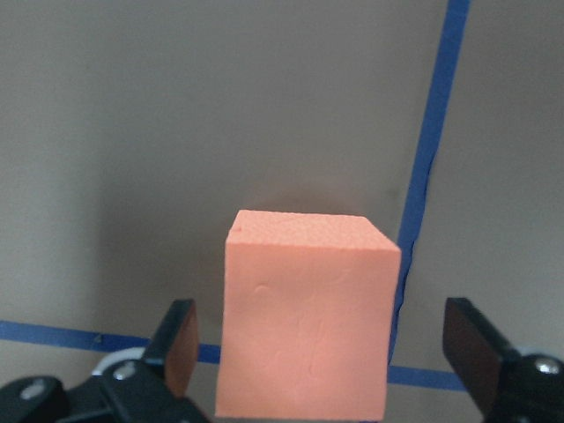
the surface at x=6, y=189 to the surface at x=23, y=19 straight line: 2.9 inches
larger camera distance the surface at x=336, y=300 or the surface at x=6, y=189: the surface at x=6, y=189
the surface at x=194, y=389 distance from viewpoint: 8.2 inches
